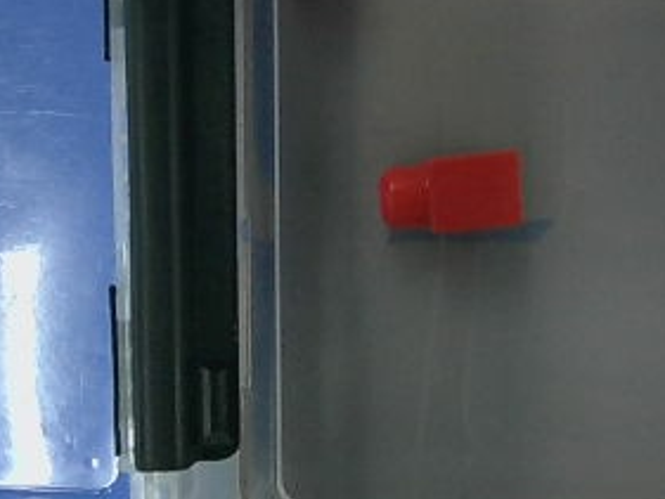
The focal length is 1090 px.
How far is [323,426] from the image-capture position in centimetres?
50.1

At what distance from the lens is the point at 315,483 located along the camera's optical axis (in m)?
0.50

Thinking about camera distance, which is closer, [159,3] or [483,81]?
[159,3]

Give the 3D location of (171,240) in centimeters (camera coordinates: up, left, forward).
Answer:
(0.3, 4.7, 31.8)

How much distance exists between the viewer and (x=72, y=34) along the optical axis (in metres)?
0.48

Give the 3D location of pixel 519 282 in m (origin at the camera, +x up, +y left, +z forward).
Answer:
(-0.015, -0.084, 0.500)

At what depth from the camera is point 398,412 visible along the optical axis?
50.2 centimetres

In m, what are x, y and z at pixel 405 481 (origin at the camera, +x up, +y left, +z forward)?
(-0.107, -0.034, 0.505)

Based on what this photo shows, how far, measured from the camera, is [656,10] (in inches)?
19.42

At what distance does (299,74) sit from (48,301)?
0.15 m

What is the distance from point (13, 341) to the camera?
49.1 cm

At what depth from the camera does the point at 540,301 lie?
1.644 ft

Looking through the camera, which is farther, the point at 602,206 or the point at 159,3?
the point at 602,206

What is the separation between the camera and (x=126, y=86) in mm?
317

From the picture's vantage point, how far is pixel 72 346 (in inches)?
19.41

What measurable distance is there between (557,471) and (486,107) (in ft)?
0.56

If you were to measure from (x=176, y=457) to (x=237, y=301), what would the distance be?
51mm

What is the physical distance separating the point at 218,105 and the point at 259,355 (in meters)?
0.20

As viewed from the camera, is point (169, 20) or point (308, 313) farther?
point (308, 313)

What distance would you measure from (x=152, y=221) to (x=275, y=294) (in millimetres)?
182

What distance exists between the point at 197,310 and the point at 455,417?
21.0cm
